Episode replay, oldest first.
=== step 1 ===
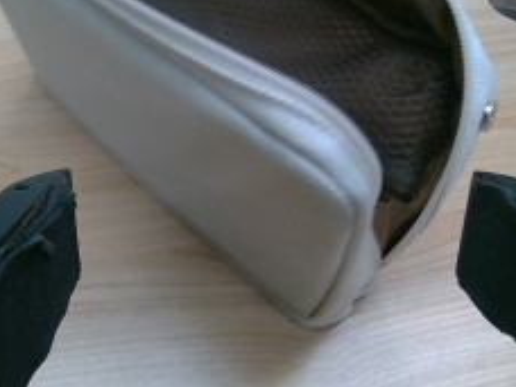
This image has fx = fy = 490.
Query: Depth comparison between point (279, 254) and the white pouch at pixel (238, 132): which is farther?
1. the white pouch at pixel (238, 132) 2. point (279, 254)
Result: 2
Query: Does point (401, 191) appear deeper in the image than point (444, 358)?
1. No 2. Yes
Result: 1
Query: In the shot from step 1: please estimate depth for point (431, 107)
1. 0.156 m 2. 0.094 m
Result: 1
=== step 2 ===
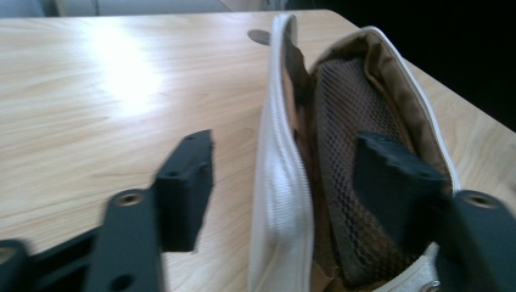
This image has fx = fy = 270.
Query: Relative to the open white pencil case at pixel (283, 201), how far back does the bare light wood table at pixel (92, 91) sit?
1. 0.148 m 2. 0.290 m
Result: 1
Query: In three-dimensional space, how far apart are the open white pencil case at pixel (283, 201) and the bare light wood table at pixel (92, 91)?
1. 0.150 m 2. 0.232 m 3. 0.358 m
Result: 2
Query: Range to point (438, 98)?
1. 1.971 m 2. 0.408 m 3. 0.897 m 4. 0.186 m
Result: 2
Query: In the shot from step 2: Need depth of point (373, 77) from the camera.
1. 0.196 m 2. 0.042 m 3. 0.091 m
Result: 1
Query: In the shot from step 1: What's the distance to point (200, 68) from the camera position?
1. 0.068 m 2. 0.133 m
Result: 2
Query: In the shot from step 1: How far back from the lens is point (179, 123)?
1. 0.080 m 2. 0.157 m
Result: 2
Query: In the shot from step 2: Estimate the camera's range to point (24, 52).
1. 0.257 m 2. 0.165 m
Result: 1
